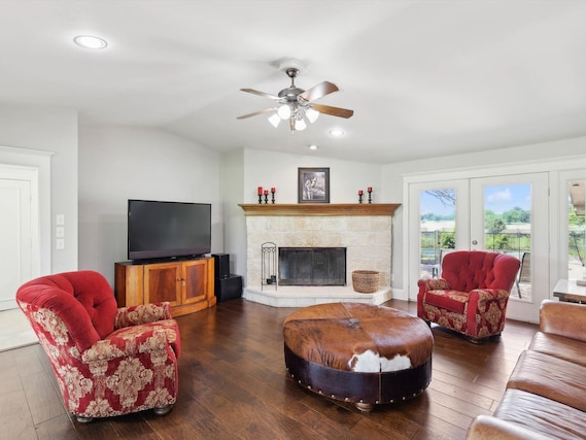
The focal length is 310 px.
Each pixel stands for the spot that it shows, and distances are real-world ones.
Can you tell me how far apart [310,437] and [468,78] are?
2888 mm

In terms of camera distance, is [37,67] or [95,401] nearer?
[95,401]

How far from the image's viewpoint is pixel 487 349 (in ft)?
10.4

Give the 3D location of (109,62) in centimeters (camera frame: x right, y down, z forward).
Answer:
(-146, -125, 239)

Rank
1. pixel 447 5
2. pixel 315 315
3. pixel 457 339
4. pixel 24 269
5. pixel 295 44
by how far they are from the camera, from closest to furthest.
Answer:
1. pixel 447 5
2. pixel 295 44
3. pixel 315 315
4. pixel 457 339
5. pixel 24 269

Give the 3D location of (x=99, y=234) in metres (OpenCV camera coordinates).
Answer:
(-2.70, 0.20, 4.20)

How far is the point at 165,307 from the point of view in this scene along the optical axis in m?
2.73

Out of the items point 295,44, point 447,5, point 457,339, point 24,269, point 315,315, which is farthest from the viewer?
point 24,269

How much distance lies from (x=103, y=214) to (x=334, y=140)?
3.45 metres

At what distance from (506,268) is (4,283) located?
6.65m

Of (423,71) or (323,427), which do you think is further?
(423,71)

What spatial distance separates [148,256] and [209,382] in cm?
221

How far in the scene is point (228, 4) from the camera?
1.78m

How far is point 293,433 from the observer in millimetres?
1900

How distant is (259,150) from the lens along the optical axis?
5.24 metres

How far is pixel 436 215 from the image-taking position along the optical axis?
483cm

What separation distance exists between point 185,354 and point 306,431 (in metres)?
1.57

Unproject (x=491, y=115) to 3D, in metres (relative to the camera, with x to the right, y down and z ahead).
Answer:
(2.04, -1.07, 3.20)

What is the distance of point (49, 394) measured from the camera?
7.59ft

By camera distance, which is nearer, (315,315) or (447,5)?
(447,5)

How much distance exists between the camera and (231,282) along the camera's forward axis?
5.09 m

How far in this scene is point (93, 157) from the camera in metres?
4.14

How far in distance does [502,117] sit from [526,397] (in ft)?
9.04
